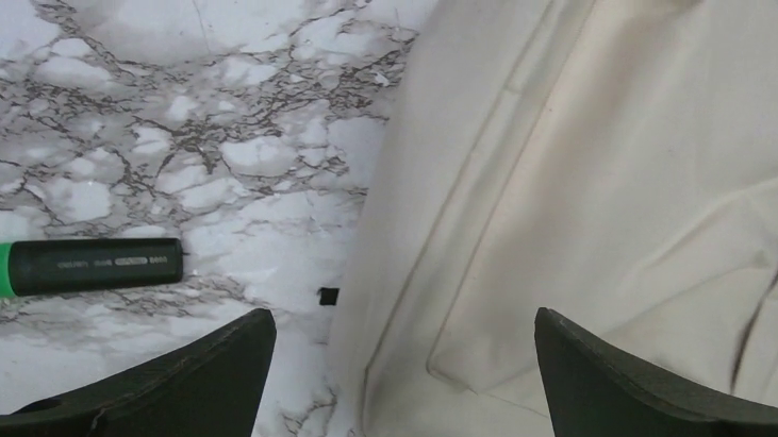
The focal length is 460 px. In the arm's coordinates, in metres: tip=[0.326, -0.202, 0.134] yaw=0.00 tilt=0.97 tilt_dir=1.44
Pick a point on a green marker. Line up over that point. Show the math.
Green marker: at (78, 266)
Going straight down, the gripper lands at: (388, 314)
Error right in the picture ~ -0.147 m
Error up in the picture ~ 0.023 m
Picture right, in the arm's axes = (cos(yaw), sin(yaw)) = (cos(0.00), sin(0.00)) = (1.000, 0.000)
Picture up, in the arm's axes = (-sin(yaw), cos(yaw)) = (0.000, 1.000)
Move = error right * picture right + error up * picture up = -0.147 * (1.000, 0.000) + 0.023 * (0.000, 1.000) = (-0.147, 0.023) m
Goal = tip + move = (0.326, -0.202) + (-0.147, 0.023) = (0.179, -0.179) m
Length of the move = sqrt((-0.147)**2 + 0.023**2) = 0.149 m
Lined up already (within 0.02 m)? 0.149 >= 0.02, so no
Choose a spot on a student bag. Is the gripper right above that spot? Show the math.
Student bag: at (610, 160)
Going straight down, the gripper lands at: (388, 314)
Error right in the picture ~ 0.097 m
Error up in the picture ~ 0.067 m
Picture right, in the arm's axes = (cos(yaw), sin(yaw)) = (cos(0.00), sin(0.00)) = (1.000, 0.000)
Picture up, in the arm's axes = (-sin(yaw), cos(yaw)) = (0.000, 1.000)
Move = error right * picture right + error up * picture up = 0.097 * (1.000, 0.000) + 0.067 * (0.000, 1.000) = (0.097, 0.067) m
Goal = tip + move = (0.326, -0.202) + (0.097, 0.067) = (0.423, -0.135) m
Length of the move = sqrt(0.097**2 + 0.067**2) = 0.118 m
Lined up (within 0.02 m)? 0.118 >= 0.02, so no
